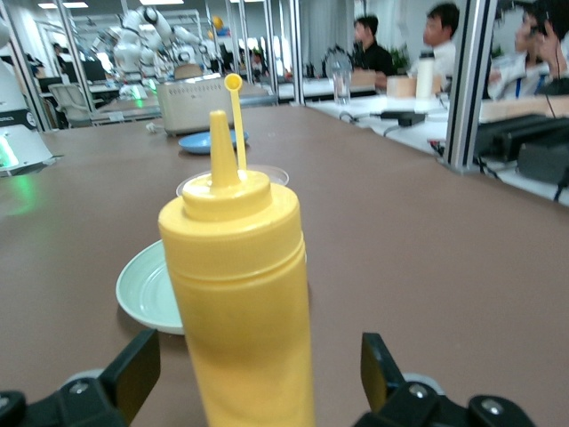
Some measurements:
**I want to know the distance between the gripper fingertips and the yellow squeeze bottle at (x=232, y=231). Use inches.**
roughly 2.6 inches

